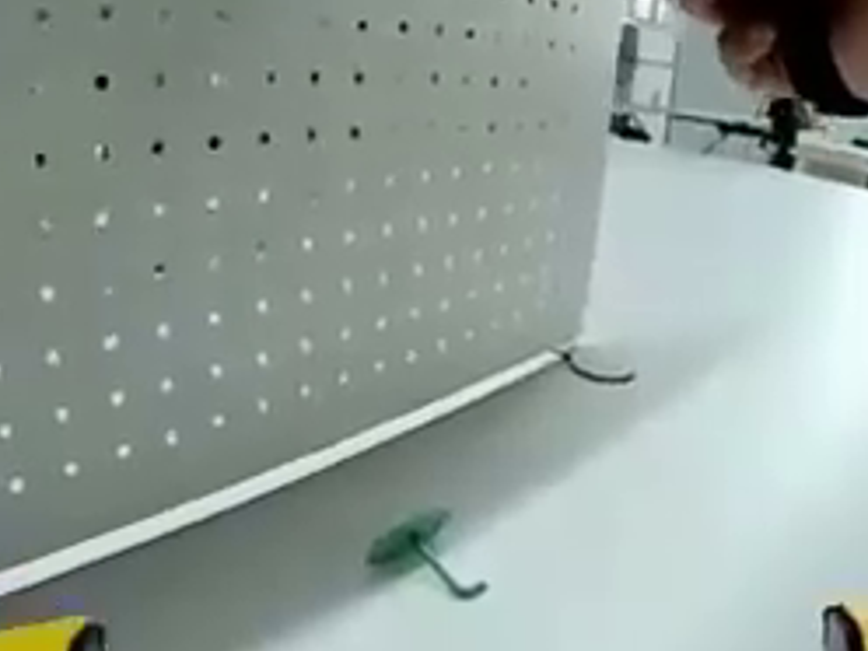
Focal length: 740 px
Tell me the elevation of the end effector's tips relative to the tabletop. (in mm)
The tool tip's height over the tabletop is 139 mm.
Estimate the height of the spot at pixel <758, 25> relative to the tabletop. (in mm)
The spot at pixel <758, 25> is 247 mm above the tabletop.
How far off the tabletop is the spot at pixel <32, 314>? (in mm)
Relative to the tabletop, the height of the spot at pixel <32, 314> is 123 mm.
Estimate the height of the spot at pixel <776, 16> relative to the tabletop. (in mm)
Measured up from the tabletop, the spot at pixel <776, 16> is at 251 mm.
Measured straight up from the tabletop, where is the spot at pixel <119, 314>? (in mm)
The spot at pixel <119, 314> is 115 mm above the tabletop.
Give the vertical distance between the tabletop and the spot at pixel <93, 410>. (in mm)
Measured up from the tabletop, the spot at pixel <93, 410> is at 75 mm.
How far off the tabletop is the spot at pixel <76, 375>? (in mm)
The spot at pixel <76, 375> is 93 mm above the tabletop.
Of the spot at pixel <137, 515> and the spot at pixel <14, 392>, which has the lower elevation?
The one that's lower is the spot at pixel <137, 515>.
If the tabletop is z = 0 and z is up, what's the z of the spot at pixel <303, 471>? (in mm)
Measured up from the tabletop, the spot at pixel <303, 471> is at 0 mm.
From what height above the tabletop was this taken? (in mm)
The camera is 225 mm above the tabletop.
